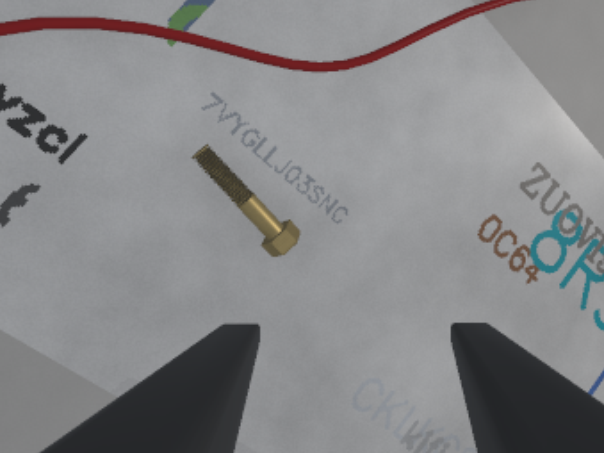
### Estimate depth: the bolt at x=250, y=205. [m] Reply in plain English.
The distance between the lens and the bolt at x=250, y=205 is 0.183 meters.

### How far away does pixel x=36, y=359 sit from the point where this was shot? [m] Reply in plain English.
Judging by eye, pixel x=36, y=359 is 0.189 meters from the camera.

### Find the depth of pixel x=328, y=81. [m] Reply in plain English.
The camera depth at pixel x=328, y=81 is 0.190 meters.

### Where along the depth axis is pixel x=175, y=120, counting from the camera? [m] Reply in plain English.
Pixel x=175, y=120 sits 0.181 meters from the camera.

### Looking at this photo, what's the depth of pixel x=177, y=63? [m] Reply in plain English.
The range from the camera to pixel x=177, y=63 is 0.177 meters.

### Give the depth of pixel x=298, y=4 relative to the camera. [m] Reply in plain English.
The distance from the camera to pixel x=298, y=4 is 0.181 meters.

